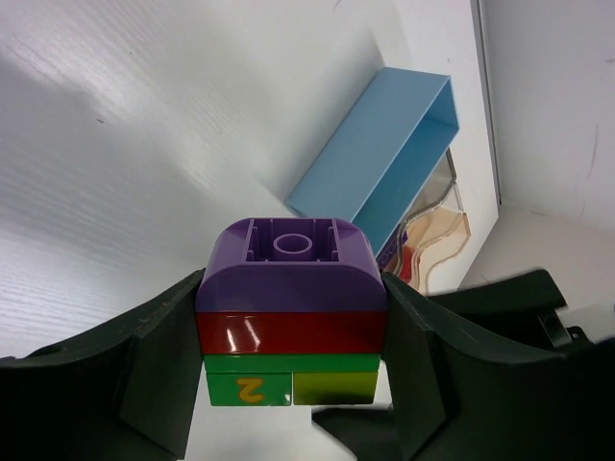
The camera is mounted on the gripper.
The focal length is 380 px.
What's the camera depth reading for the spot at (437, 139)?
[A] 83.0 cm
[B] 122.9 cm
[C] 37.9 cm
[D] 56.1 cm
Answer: [C] 37.9 cm
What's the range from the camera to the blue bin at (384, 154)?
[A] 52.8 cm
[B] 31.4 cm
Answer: [B] 31.4 cm
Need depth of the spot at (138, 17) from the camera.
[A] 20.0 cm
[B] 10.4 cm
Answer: [A] 20.0 cm
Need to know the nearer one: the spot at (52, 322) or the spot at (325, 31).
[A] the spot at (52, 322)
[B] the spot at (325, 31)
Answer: [A] the spot at (52, 322)
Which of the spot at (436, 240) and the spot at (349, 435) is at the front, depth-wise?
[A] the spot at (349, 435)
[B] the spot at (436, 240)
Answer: [A] the spot at (349, 435)
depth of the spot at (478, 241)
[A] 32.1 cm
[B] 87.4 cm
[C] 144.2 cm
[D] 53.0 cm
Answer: [B] 87.4 cm
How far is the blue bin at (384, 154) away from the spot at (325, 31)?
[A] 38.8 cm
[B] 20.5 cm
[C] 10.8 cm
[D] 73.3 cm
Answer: [C] 10.8 cm
